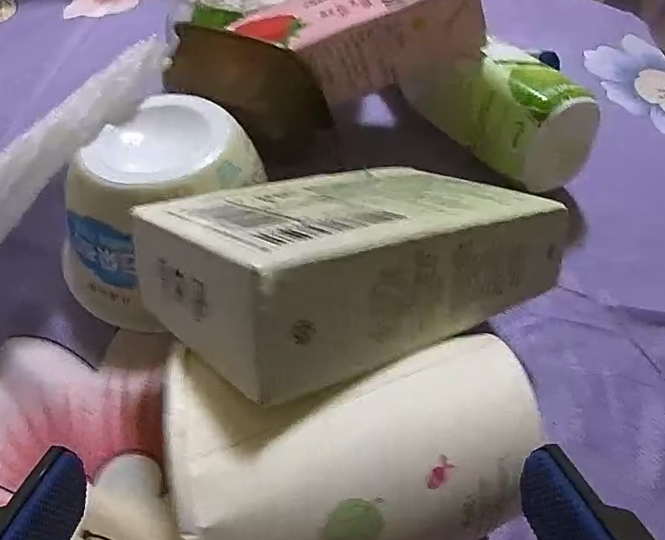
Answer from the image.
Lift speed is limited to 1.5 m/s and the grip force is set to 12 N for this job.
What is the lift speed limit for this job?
1.5 m/s

Is the upturned white tub located at (x=161, y=171) less than 10 cm away from where the picture was taken? Write 1 for yes and 0 for no.
0

Is the white paper cup located at (x=353, y=491) in excess of 7 cm from the lens? Write 1 for yes and 0 for no.
1

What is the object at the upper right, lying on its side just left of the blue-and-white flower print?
It is a green and white container with a round, pale end.

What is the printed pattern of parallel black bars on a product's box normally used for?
Scanning to identify the product

Find the distance between the green-and-white bottle located at (x=508, y=118) and the upturned white tub located at (x=161, y=171). Reply in plain English.
Roughly 14.7 cm in a straight line.

What is the Euclidean distance between the greenish carton located at (x=353, y=273) and the brown wrapper located at (x=257, y=83)? Reply in plain English.
Around 12.3 cm.

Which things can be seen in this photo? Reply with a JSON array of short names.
["pale carton with a barcode", "cream cylindrical container", "white tub with a blue label", "green and white container", "pink box", "brown container", "white strip", "purple floral cloth", "gripper fingers"]

